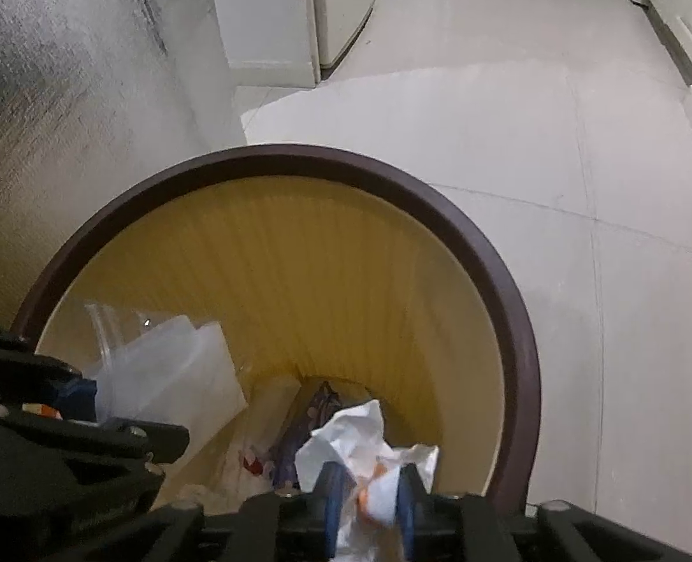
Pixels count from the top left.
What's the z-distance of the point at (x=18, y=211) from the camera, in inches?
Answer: That's 10.3 in.
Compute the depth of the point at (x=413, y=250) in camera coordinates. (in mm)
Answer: About 245 mm from the camera.
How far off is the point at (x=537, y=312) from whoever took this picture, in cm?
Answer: 76.8 cm.
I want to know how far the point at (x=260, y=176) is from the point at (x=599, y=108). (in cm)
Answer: ~119.5 cm
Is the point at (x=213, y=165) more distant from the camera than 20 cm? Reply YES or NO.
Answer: YES
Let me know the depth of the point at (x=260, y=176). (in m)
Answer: Its depth is about 0.251 m.
